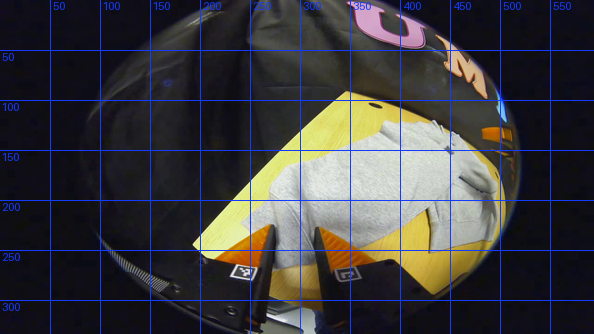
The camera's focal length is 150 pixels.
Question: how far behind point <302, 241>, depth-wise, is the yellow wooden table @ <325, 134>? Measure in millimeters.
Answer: 152 millimeters

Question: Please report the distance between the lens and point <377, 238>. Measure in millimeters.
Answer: 135 millimeters

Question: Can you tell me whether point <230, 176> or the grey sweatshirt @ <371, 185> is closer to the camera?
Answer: The grey sweatshirt @ <371, 185>

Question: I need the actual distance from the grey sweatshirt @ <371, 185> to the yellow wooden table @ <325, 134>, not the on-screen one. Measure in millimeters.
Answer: 146 millimeters

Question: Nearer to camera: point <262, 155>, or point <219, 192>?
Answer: Point <219, 192>

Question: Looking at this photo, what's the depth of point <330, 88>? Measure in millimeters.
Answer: 503 millimeters

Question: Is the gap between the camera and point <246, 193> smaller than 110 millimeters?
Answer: Nope

